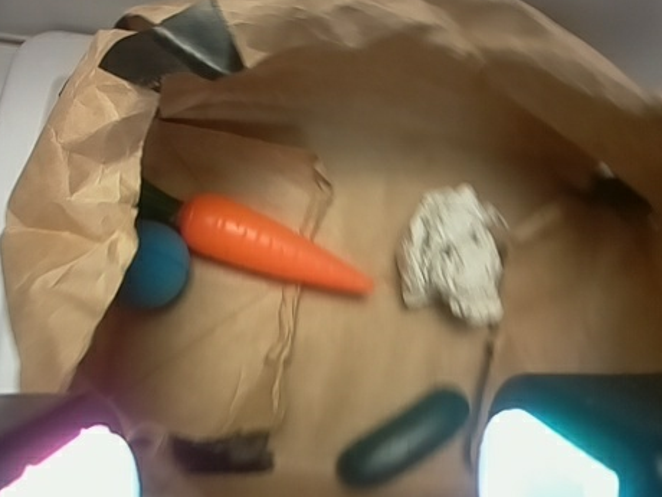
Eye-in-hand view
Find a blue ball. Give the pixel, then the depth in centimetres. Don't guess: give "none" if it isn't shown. x=156, y=268, 19.6 cm
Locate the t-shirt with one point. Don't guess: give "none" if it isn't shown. none
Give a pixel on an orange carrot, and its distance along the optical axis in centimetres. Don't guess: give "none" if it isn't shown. x=269, y=244, 21.8 cm
